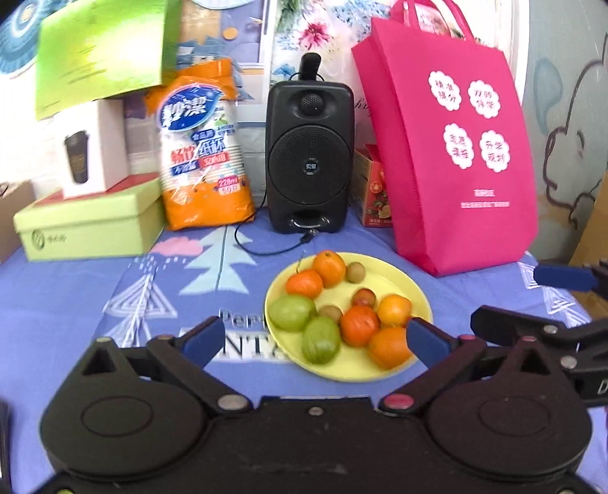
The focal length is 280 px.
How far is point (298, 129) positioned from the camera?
14.24 inches

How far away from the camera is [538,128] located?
1.740 ft

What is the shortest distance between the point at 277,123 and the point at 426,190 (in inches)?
8.54

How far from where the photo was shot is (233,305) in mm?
307

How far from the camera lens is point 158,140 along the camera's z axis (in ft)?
1.215

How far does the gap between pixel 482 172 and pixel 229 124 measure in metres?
0.410

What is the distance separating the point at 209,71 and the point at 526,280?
63.1 cm

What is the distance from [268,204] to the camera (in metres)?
0.422

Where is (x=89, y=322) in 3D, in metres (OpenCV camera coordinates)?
(-0.263, 0.084, 0.245)

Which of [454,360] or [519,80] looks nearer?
[454,360]

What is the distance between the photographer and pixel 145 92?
0.348 meters

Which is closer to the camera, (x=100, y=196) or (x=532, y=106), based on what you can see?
(x=100, y=196)

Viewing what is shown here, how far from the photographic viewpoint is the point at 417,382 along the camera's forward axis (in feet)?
0.219

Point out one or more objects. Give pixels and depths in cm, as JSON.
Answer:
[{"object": "yellow plate", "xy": [395, 279], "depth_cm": 35.1}, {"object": "pink bag", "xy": [452, 160], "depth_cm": 36.2}, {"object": "black speaker", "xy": [309, 160], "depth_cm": 38.3}]

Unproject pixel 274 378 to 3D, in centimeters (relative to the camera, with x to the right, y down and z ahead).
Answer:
(-3.7, 11.6, 23.9)

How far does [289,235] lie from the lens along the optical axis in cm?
44.1

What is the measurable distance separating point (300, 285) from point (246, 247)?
137mm

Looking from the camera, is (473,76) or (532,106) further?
(532,106)
